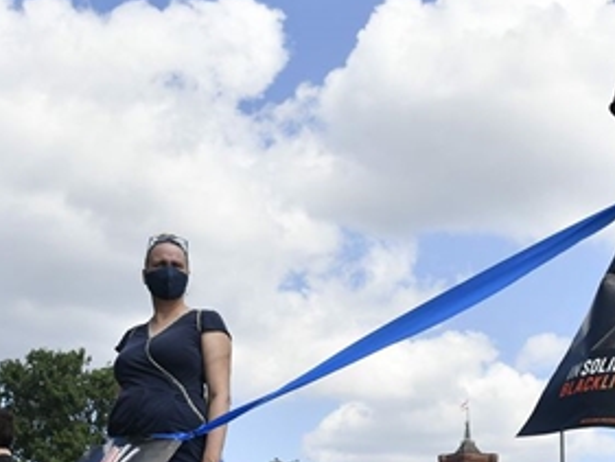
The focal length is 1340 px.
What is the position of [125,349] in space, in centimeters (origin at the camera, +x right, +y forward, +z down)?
(-74, 557, 49)

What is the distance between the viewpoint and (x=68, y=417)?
6290cm

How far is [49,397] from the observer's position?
2477 inches

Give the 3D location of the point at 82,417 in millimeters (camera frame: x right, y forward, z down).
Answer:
(-10508, 63351, 8722)

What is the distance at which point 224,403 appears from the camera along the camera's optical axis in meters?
5.40

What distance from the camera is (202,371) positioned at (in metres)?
5.47

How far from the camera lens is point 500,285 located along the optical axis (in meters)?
3.44

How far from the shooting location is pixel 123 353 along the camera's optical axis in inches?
218

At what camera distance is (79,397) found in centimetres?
6298

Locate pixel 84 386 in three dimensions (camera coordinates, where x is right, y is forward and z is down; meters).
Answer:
(-10.38, 63.28, 7.27)

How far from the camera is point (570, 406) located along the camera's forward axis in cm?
270

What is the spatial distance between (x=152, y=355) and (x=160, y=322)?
229 millimetres

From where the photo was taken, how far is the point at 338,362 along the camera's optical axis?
3783 mm
